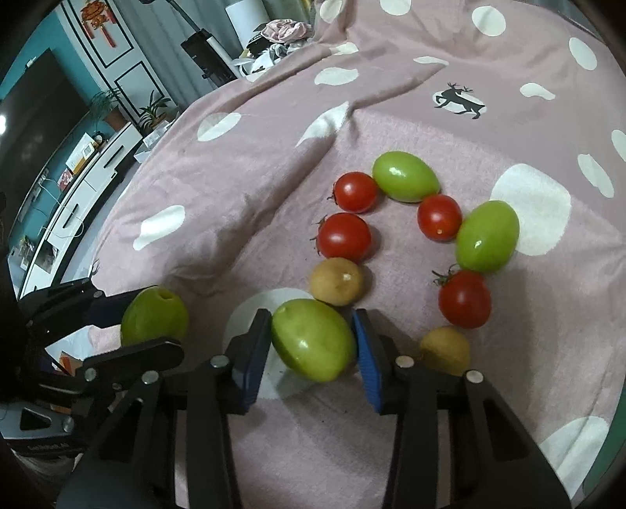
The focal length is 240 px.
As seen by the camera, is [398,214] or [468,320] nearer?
[468,320]

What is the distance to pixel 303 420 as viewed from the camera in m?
0.105

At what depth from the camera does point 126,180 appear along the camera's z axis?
4.545 feet

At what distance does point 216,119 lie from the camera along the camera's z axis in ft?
0.979

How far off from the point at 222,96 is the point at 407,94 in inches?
11.98

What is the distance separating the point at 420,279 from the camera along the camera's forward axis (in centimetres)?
12.8

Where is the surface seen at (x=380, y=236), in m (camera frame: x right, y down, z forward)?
(0.042, -0.012, 0.148)

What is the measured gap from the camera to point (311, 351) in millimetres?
93

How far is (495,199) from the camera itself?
128 mm

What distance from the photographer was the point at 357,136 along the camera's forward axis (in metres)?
0.178

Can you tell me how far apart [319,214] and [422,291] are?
0.283ft

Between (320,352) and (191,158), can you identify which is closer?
(320,352)

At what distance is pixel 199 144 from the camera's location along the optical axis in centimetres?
27.9

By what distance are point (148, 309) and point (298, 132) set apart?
0.217m

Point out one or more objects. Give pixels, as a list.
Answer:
- ring (407, 235)

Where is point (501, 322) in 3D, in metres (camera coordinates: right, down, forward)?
(0.104, 0.037, 0.101)

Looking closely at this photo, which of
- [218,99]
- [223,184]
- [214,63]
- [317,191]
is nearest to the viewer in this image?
[317,191]

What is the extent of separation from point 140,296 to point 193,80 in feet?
6.688
